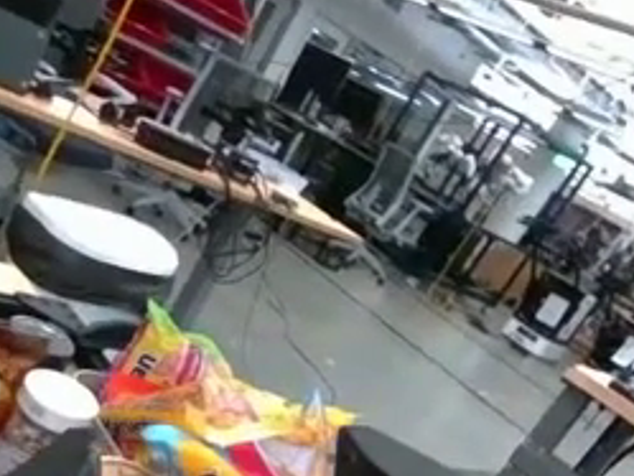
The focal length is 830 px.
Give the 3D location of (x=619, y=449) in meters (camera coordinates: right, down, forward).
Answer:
(0.916, 0.662, 2.742)

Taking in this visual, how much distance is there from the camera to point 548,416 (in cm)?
262.5

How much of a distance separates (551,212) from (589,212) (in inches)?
7.87

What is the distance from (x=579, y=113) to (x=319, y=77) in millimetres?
1505

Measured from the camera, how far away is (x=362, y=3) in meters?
5.35

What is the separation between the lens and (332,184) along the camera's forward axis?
545.5 cm

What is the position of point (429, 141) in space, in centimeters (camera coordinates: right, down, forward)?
(65.5, -58.9, 544.9)

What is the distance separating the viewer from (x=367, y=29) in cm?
537.4

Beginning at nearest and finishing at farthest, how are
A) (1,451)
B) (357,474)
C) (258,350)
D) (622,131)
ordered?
1. (357,474)
2. (1,451)
3. (258,350)
4. (622,131)

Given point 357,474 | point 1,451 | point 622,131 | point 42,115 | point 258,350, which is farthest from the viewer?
point 622,131

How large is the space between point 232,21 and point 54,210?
289.7cm

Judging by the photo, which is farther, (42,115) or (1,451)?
(42,115)

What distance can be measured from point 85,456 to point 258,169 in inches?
115.32

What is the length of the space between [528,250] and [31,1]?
12.244ft

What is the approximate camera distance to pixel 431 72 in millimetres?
5416

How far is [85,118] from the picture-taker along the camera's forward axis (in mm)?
2409

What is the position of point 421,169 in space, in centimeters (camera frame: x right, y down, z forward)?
(61.5, -41.9, 547.1)

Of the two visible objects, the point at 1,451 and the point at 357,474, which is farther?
the point at 1,451

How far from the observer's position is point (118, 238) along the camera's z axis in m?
2.02

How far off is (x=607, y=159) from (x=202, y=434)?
16.566 feet

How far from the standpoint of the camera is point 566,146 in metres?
5.26

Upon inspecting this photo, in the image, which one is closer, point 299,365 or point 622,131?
point 299,365

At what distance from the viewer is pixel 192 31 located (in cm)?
456.1
